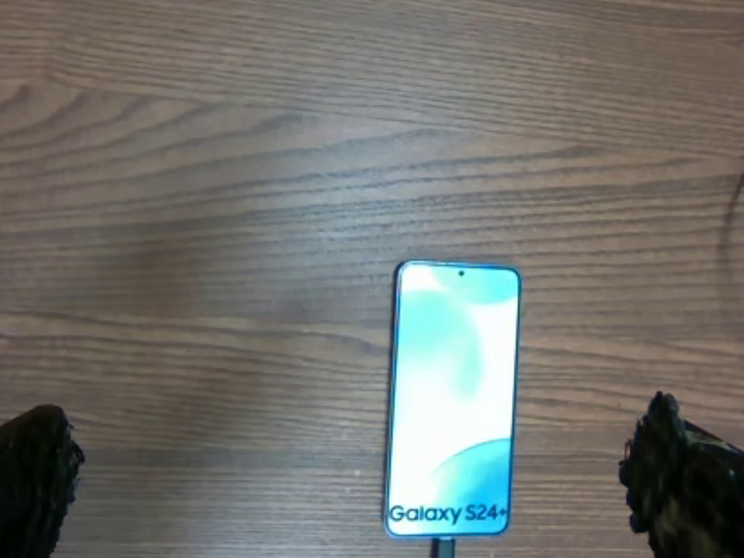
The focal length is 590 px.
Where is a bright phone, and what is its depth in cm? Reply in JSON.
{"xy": [458, 298], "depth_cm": 34.4}
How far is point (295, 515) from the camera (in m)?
0.334
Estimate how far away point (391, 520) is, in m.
0.335
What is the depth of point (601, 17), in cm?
37.4
